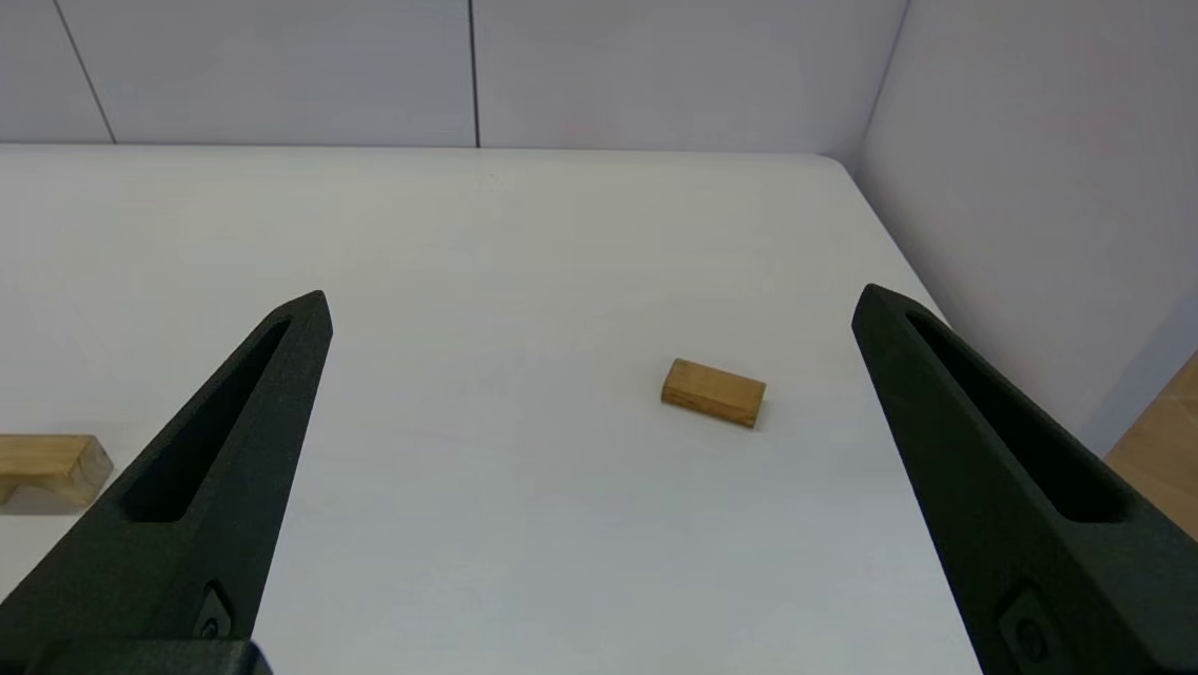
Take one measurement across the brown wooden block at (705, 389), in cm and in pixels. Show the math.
Actual span ≈ 5.8 cm
Endpoints: (666, 378), (760, 406)
Apparent span = √((760 − 666)² + (406 − 378)²) = 98 px
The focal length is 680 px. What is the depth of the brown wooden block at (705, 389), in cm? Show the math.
Distance from the camera = focal length × actual span / apparent span = 680 × 5.8 / 98 = 40.2 cm
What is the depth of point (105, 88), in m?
0.69
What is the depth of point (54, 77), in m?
0.69
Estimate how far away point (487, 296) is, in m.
0.52
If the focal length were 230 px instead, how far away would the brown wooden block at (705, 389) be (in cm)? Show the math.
Distance from the camera = focal length × actual span / apparent span = 230 × 5.8 / 98 = 13.6 cm
